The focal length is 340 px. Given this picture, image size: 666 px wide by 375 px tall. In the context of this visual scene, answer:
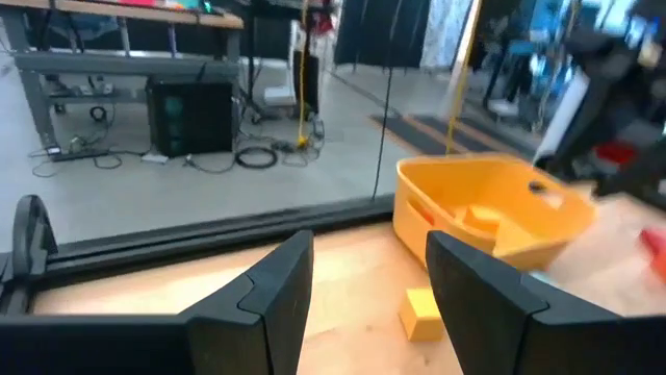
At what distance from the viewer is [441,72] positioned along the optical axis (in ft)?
18.770

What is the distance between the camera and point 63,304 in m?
0.261

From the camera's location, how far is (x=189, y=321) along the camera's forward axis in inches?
1.40

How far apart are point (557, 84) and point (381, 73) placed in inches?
103.18

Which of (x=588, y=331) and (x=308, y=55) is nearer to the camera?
(x=588, y=331)

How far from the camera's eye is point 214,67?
2.296 meters

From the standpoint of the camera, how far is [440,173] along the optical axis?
422mm

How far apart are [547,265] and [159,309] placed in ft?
1.360

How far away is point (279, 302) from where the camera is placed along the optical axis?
6.7 centimetres

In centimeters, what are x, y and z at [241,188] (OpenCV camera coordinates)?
(-58.5, -2.0, 210.4)

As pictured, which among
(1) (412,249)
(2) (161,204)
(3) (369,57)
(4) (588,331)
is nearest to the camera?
(4) (588,331)

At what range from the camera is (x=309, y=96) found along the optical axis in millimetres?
3197

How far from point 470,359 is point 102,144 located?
2780 millimetres

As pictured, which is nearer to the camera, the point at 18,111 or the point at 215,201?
the point at 215,201

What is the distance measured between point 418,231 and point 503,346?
0.289 meters

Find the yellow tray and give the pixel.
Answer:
(494, 208)

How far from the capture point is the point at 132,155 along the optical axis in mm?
2243

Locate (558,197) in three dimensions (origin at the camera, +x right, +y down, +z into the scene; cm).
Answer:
(27.5, 0.8, 41.3)
